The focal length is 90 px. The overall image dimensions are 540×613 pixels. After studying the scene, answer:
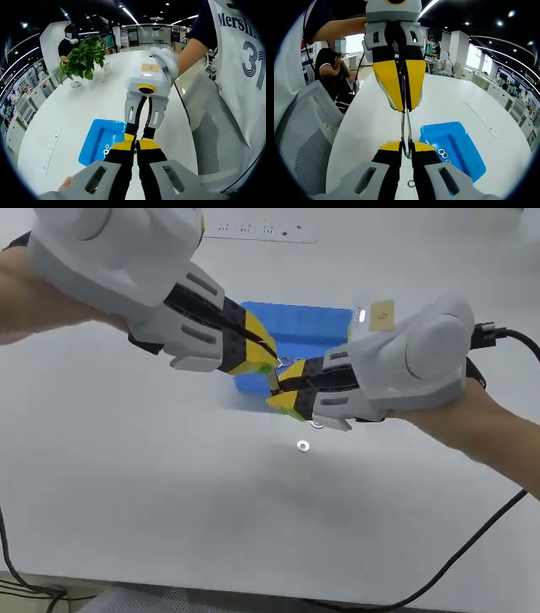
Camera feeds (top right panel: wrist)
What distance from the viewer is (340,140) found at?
172 millimetres

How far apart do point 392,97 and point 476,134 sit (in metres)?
0.34

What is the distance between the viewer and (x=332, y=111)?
0.21 metres

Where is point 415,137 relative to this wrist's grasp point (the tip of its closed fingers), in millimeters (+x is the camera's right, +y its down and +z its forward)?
(16, 35, 99)

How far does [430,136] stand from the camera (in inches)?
8.46

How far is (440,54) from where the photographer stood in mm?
2095

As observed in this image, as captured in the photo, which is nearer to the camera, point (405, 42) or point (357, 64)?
point (405, 42)

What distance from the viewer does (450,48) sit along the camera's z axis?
11.112ft

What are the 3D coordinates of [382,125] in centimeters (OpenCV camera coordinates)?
(-7.4, 7.1, 24.6)

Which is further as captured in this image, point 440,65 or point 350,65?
point 350,65

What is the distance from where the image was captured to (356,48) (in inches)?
128.51

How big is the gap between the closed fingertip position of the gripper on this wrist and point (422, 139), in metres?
0.07

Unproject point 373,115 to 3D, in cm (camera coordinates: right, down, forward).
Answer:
(-11.4, 4.7, 27.3)

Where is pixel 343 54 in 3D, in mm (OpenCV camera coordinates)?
(-2888, -2154, 2779)

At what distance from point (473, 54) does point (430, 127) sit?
5.56m

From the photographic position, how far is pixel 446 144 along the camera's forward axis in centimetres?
20.7

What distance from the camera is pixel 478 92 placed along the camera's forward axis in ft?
1.96

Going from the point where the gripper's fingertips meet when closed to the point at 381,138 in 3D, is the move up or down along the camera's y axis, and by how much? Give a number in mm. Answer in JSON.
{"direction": "down", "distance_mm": 35}

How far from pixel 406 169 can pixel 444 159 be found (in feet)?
0.30

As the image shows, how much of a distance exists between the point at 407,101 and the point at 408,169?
16.2 cm

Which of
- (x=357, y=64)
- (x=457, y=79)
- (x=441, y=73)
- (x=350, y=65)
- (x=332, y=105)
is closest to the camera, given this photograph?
(x=332, y=105)

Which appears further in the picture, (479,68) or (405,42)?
(479,68)

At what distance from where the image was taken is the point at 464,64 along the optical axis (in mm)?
3384

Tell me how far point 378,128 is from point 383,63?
0.21 m

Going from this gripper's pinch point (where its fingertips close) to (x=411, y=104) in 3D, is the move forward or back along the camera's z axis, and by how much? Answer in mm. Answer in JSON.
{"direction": "back", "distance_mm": 50}

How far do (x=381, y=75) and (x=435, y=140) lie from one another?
0.718ft

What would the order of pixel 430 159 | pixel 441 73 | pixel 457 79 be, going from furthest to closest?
pixel 441 73, pixel 457 79, pixel 430 159
